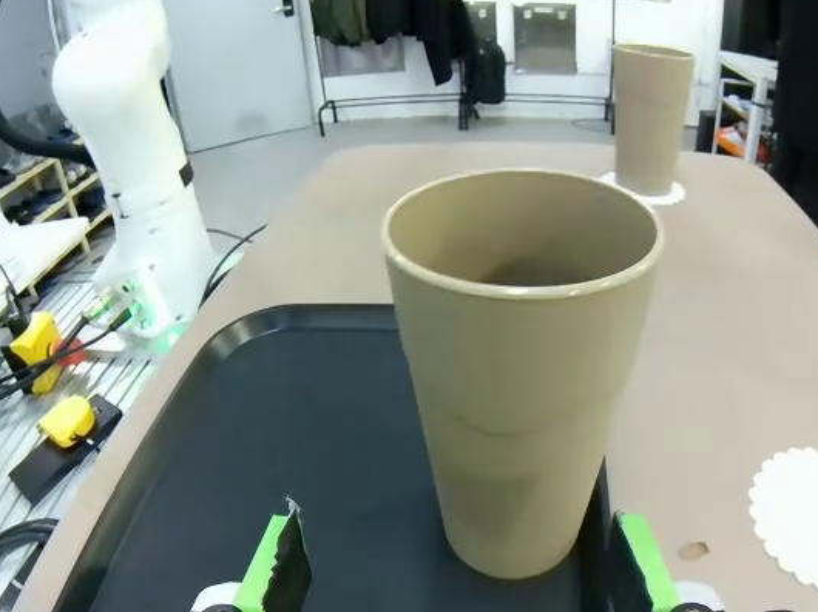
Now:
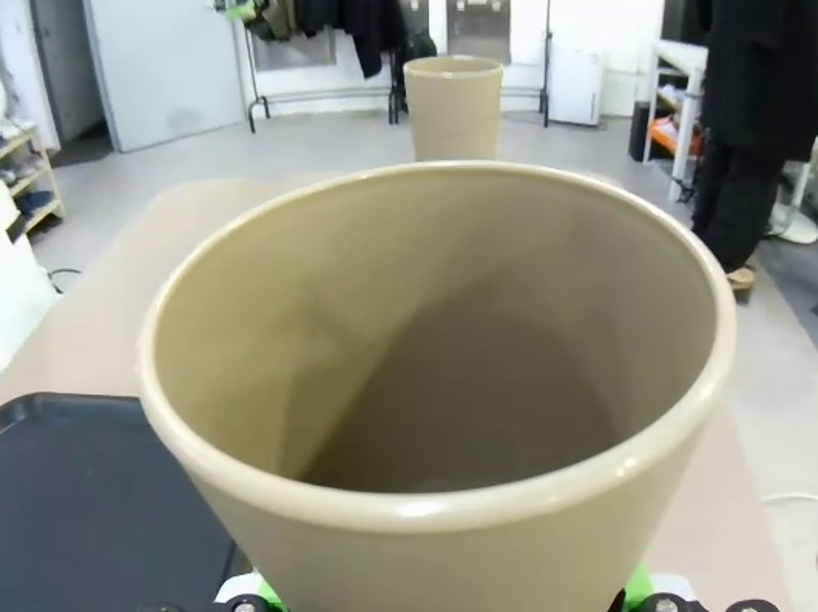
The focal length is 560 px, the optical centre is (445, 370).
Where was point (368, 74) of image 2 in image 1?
[438, 80]
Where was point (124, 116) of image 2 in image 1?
[191, 119]
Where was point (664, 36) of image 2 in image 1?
[723, 47]
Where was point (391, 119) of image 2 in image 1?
[460, 125]
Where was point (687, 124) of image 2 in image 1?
[754, 132]
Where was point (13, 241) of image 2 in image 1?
[185, 184]
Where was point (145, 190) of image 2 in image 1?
[219, 188]
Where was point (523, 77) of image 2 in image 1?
[589, 86]
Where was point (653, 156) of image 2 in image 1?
hidden
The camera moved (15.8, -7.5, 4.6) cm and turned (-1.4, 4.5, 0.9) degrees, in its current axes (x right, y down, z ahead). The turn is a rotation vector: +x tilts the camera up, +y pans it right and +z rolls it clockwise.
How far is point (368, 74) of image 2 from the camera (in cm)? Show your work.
Same point in image 1: (438, 80)
Lens distortion: too large to triangulate
Estimated depth ~ 321.3 cm
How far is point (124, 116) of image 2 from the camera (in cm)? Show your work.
Same point in image 1: (191, 119)
Lens distortion: too large to triangulate
Estimated depth ~ 328.5 cm
